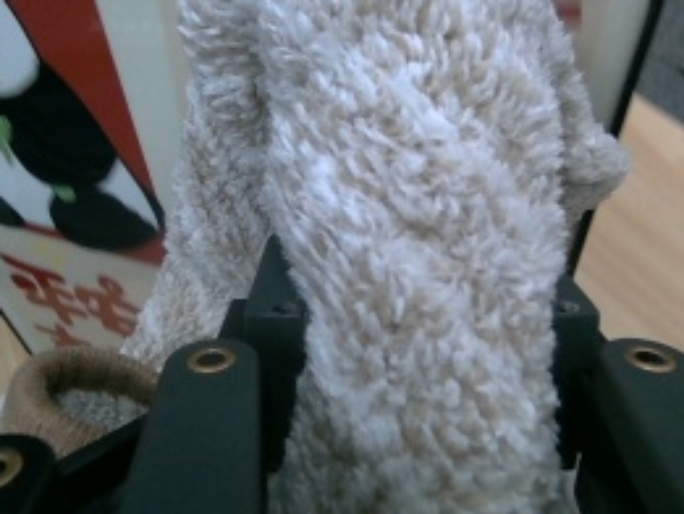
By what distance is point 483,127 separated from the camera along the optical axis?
2.94 inches

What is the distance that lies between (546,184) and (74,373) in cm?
9.2

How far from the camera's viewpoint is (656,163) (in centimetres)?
40.1

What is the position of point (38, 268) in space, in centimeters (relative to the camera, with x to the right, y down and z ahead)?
(-15.4, 0.6, 29.0)

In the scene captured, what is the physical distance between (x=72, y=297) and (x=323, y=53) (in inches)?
10.41

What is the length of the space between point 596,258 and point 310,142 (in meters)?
0.34

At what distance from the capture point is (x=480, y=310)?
72 millimetres

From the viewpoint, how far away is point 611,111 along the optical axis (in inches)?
5.39

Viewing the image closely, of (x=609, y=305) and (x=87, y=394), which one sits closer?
(x=87, y=394)

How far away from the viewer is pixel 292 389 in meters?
0.08

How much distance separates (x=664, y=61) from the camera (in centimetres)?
125.5

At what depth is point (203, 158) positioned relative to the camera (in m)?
0.11

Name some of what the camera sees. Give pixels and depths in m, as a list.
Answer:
- cloth [412,250]: 0.073 m

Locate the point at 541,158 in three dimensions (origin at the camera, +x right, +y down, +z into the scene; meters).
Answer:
(0.027, -0.013, 0.077)

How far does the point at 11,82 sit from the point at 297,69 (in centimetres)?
16.9

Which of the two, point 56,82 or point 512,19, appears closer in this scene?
point 512,19

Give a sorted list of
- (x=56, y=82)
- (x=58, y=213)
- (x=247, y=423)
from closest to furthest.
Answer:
1. (x=247, y=423)
2. (x=56, y=82)
3. (x=58, y=213)

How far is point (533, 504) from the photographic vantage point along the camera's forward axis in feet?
0.23
